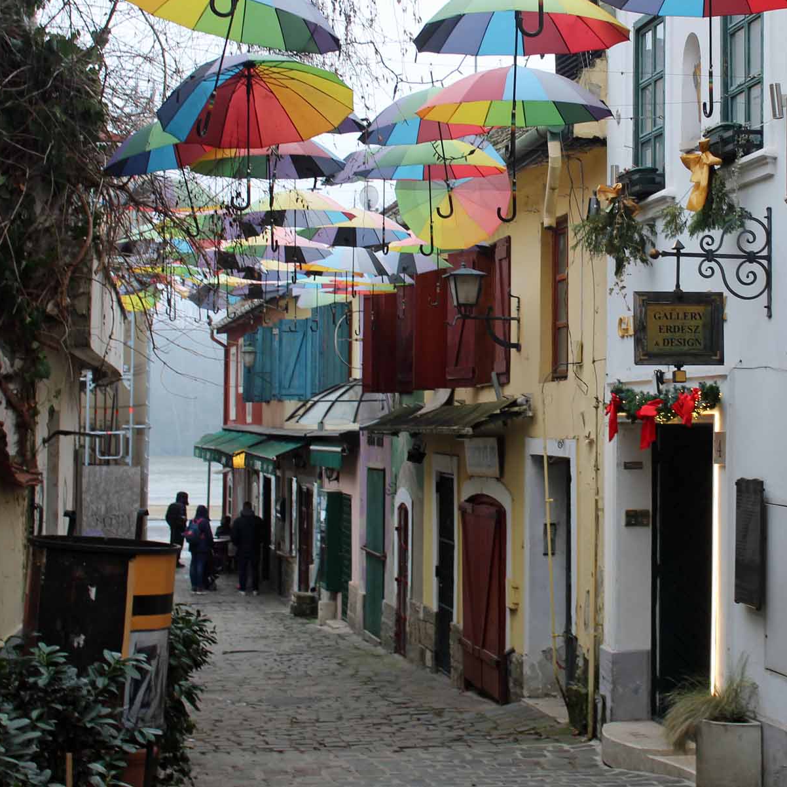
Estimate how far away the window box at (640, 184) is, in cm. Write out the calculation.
Endpoints: (626, 194), (662, 172)
Physical size ≈ 33.6 cm
Size in the image = sqrt((662 - 626)^2 + (194 - 172)^2) = 42 px
Focal length ≈ 1520 px
Depth = focal length * physical size / size in the image = 1520 * 33.6 / 42 = 1216.0 cm
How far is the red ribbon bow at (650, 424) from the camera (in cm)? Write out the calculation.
Endpoints: (653, 399), (642, 450)
Physical size ≈ 37.9 cm
Size in the image = sqrt((653 - 642)^2 + (450 - 399)^2) = 52 px
Depth = focal length * physical size / size in the image = 1520 * 37.9 / 52 = 1107.8 cm
